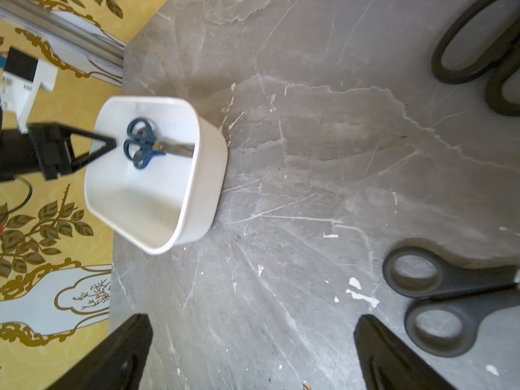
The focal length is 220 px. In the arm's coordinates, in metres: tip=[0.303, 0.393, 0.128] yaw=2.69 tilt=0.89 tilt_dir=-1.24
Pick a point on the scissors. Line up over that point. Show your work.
Scissors: pixel (464, 292)
Where the gripper would land: (342, 279)
Offset right in the picture ~ 0.074 m
Offset up in the picture ~ 0.001 m
Picture right, in the arm's axes = (cos(yaw), sin(yaw)) = (cos(2.69), sin(2.69)) = (-0.900, 0.436)
Picture up, in the arm's axes = (-sin(yaw), cos(yaw)) = (-0.436, -0.900)
Move = offset right * picture right + offset up * picture up = 0.074 * (-0.900, 0.436) + 0.001 * (-0.436, -0.900) = (-0.067, 0.031) m
Goal = tip + move = (0.303, 0.393) + (-0.067, 0.031) = (0.236, 0.424) m
Length of the move = sqrt((-0.067)**2 + 0.031**2) = 0.074 m
Already lined up (within 0.02 m)? 0.074 >= 0.02, so no
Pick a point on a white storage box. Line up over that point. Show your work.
White storage box: pixel (156, 203)
Where the gripper would land: (342, 279)
Offset right in the picture ~ -0.268 m
Offset up in the picture ~ 0.074 m
Picture right, in the arm's axes = (cos(yaw), sin(yaw)) = (cos(2.69), sin(2.69)) = (-0.900, 0.436)
Picture up, in the arm's axes = (-sin(yaw), cos(yaw)) = (-0.436, -0.900)
Move = offset right * picture right + offset up * picture up = -0.268 * (-0.900, 0.436) + 0.074 * (-0.436, -0.900) = (0.209, -0.183) m
Goal = tip + move = (0.303, 0.393) + (0.209, -0.183) = (0.512, 0.210) m
Length of the move = sqrt(0.209**2 + (-0.183)**2) = 0.278 m
Already lined up (within 0.02 m)? 0.278 >= 0.02, so no
